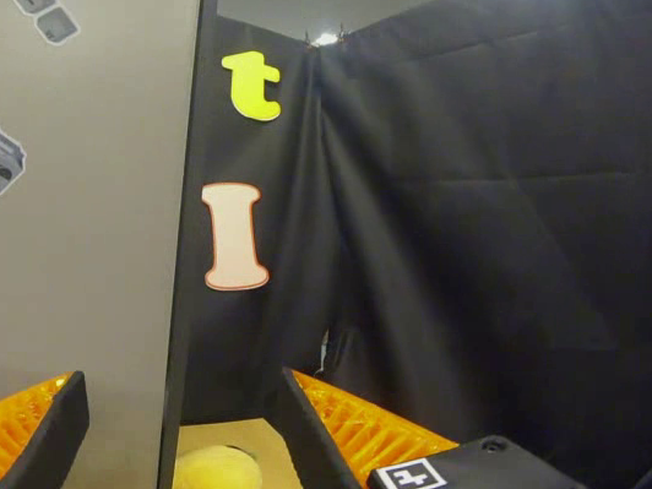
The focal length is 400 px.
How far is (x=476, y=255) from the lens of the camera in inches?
32.72

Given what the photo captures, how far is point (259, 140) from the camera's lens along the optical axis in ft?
3.45

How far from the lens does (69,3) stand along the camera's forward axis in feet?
0.69

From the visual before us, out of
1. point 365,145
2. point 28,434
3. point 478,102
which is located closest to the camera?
point 28,434

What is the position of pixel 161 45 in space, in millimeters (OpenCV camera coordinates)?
(-132, -200, 282)

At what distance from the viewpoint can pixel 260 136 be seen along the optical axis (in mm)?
1056

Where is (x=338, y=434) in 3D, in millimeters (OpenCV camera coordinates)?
(9, 64, 107)

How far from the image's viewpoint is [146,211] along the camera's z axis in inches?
11.46

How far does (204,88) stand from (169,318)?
0.24 meters

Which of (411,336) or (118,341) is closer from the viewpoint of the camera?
(118,341)

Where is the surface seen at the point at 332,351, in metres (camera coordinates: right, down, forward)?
(0.037, 0.362, 1.162)

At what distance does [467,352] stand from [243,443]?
0.56 m

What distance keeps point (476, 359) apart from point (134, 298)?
76.0cm

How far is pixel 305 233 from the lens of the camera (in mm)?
1140

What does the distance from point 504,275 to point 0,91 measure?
2.862 feet

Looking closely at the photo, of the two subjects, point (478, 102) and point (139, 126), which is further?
point (478, 102)

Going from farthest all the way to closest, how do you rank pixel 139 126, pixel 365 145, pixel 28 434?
pixel 365 145, pixel 139 126, pixel 28 434

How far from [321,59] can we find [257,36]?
233mm

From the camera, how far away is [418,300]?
941mm

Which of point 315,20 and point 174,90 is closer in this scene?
point 174,90

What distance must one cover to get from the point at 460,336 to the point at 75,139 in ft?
2.79

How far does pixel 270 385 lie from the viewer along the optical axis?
106.8 cm

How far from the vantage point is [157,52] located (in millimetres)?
280
